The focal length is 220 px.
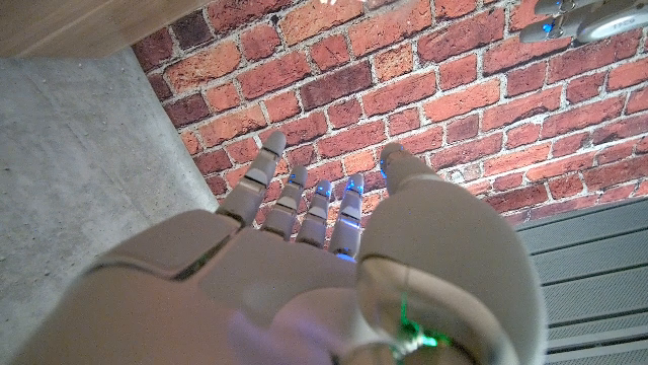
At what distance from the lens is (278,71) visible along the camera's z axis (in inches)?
21.52

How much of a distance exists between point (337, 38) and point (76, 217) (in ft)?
2.029

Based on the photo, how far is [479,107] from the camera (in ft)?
1.887

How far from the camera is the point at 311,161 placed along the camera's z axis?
0.650m

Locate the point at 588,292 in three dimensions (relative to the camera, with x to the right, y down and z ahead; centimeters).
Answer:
(136.0, 49.1, 117.6)

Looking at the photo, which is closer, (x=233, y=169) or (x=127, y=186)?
(x=127, y=186)

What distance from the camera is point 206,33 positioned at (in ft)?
1.689

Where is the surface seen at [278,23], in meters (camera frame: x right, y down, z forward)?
(-0.110, -0.343, 0.502)

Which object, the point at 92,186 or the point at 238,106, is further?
the point at 238,106

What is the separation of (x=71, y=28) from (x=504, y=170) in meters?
1.011

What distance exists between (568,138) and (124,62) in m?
1.197

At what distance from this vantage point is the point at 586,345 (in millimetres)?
1035

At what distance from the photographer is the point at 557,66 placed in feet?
1.735

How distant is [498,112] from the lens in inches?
22.77

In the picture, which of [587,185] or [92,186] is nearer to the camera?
[92,186]

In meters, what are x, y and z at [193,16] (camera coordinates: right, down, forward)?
(-0.300, -0.358, 0.502)

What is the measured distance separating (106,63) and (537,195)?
3.996 feet

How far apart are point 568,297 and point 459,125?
1.291 metres

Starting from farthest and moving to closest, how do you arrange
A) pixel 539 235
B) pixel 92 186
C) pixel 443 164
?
pixel 539 235
pixel 443 164
pixel 92 186

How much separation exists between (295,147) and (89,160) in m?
0.434

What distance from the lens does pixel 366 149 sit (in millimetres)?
630

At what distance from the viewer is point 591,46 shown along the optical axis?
510mm

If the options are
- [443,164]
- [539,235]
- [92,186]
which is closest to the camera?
[92,186]
